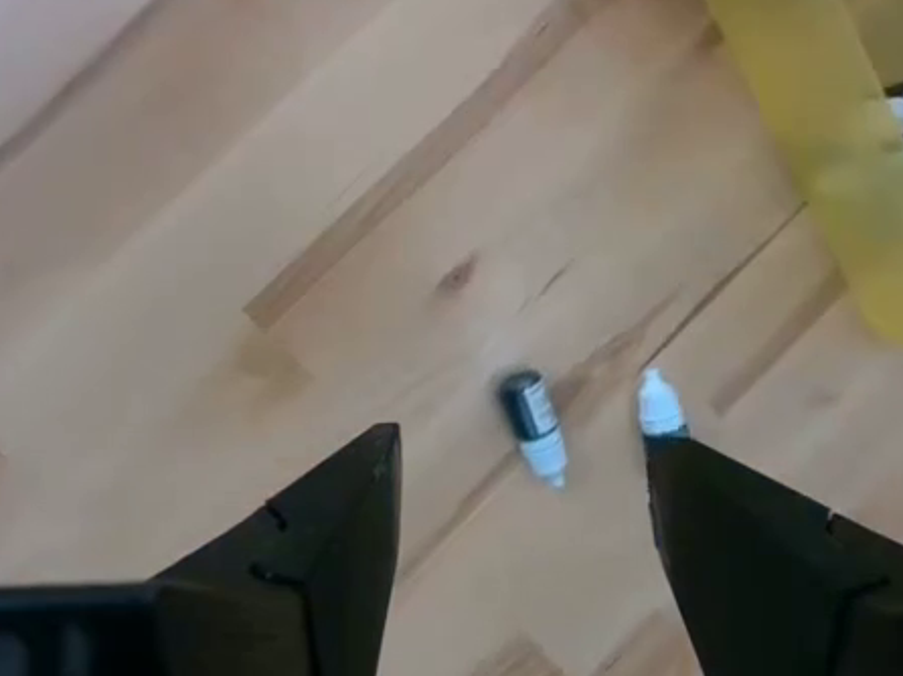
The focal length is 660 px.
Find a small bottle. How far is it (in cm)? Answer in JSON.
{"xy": [523, 395], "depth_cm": 25.2}
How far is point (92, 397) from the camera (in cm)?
23.7
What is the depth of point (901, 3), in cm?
28.5
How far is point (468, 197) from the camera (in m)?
0.26
